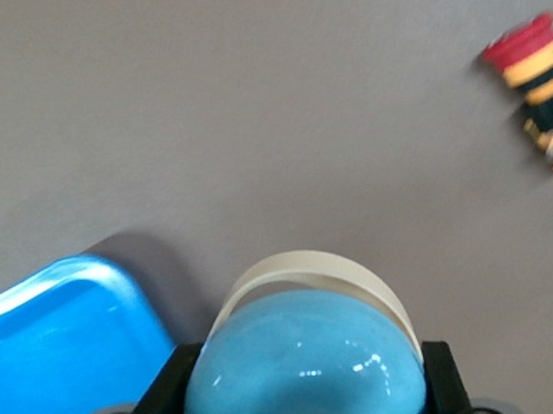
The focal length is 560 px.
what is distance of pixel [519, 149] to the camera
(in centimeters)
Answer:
29.0 centimetres
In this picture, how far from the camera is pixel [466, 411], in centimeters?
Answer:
11.5 centimetres
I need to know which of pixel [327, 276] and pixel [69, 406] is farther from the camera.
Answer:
pixel [69, 406]
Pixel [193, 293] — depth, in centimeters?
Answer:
34.7 centimetres
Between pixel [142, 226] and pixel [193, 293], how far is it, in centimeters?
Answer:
5.1 centimetres
